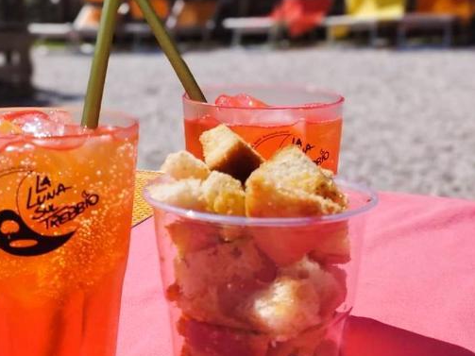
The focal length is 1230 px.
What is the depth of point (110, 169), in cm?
46.5
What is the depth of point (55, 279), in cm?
46.4
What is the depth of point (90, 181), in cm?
45.9
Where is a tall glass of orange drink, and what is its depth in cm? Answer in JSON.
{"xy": [31, 264], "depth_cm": 45.9}
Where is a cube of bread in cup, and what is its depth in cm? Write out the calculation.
Position in the image: (292, 187)
Edges: (245, 184), (343, 194)
Apparent size = sqrt((343 - 245)**2 + (194 - 184)**2) = 99 px
Physical size ~ 3.5 cm
Distance = focal length * physical size / apparent size = 1230 * 3.5 / 99 = 43.5 cm
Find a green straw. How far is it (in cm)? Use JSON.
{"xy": [90, 124], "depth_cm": 47.6}
